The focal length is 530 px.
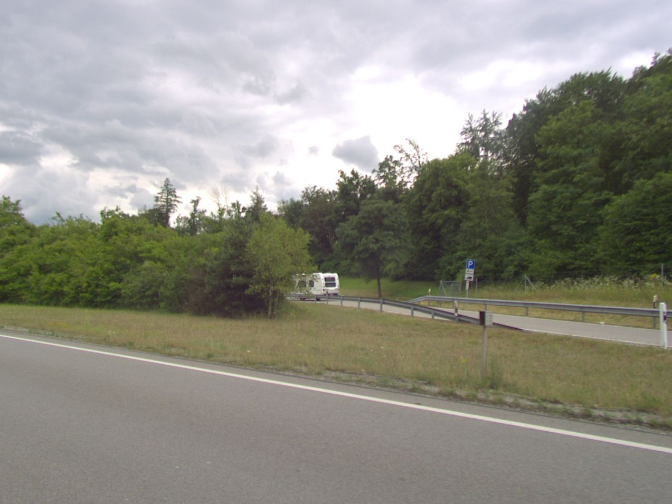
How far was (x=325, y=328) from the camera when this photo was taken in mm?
21661

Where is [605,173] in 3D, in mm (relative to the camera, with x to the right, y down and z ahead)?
(23848, -6699, 49234)

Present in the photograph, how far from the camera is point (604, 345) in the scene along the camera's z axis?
13571 mm

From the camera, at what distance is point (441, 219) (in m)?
55.4

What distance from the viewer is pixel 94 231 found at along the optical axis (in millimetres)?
42232

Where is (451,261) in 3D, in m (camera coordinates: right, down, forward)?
(11.53, 0.96, 54.04)

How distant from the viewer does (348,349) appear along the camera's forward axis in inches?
512

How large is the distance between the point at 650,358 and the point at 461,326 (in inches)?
321

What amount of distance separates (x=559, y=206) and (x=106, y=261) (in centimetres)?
3598

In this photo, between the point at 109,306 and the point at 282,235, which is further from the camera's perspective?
the point at 109,306

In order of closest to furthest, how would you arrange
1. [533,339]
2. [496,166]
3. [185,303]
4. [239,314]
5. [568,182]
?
[533,339]
[239,314]
[185,303]
[568,182]
[496,166]

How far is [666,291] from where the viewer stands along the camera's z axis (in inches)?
1042

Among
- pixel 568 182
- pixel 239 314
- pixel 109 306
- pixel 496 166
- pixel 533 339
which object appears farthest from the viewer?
pixel 496 166

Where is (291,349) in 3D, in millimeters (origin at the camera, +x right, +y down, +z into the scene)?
(-1128, 2352, 13014)

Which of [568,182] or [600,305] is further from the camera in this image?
[568,182]

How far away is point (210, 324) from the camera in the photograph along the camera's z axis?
75.6 ft

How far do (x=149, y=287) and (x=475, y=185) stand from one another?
114 ft

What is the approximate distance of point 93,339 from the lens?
12.5 m

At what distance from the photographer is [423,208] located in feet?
199

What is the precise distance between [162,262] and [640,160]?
36154 mm

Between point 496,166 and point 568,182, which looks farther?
point 496,166

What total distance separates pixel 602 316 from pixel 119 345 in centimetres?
2457

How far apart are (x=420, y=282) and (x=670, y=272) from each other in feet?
97.9
